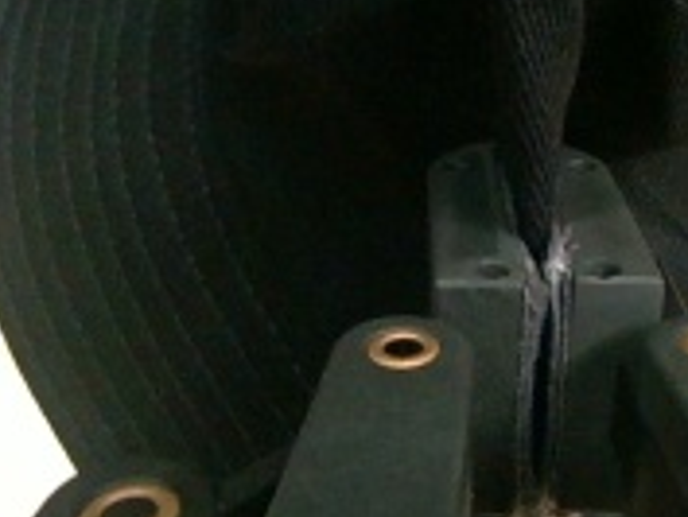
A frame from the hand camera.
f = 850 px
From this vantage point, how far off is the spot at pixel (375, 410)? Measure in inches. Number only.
2.7

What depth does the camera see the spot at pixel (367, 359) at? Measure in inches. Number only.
2.9

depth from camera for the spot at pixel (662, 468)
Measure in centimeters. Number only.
7.1

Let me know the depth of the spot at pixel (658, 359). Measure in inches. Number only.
2.8

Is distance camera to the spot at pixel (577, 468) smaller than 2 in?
no

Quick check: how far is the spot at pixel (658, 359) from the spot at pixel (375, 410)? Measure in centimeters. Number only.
2.5

